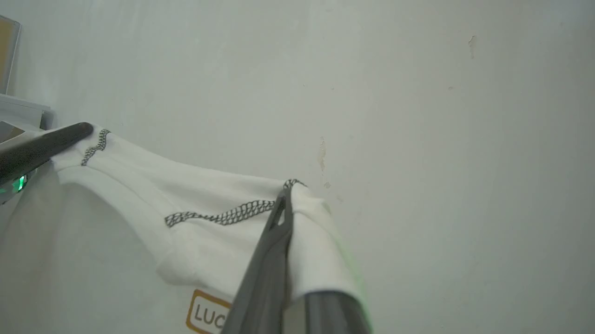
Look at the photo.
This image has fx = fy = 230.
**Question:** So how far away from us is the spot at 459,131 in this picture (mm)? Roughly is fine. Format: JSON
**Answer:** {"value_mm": 426}

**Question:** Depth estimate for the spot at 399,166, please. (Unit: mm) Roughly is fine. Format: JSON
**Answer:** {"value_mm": 435}

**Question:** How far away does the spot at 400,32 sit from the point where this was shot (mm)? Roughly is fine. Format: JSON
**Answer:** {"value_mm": 447}

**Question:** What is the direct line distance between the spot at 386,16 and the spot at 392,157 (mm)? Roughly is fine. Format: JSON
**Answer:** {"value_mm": 287}

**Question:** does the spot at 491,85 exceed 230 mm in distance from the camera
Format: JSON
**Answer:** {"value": true}

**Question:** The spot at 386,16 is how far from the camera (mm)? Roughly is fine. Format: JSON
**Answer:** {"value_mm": 453}

